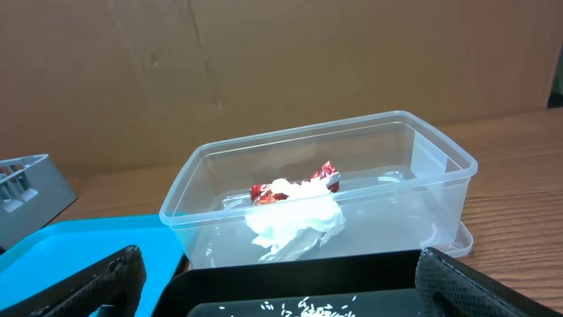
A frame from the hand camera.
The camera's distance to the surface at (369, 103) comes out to 592 mm.
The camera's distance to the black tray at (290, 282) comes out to 287 mm.
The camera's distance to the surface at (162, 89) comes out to 593 mm.
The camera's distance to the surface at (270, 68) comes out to 566 mm.
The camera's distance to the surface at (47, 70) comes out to 586 mm.
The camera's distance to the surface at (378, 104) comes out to 593 mm.
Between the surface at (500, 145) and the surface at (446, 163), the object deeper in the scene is the surface at (500, 145).
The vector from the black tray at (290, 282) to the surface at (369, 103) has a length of 424 mm.
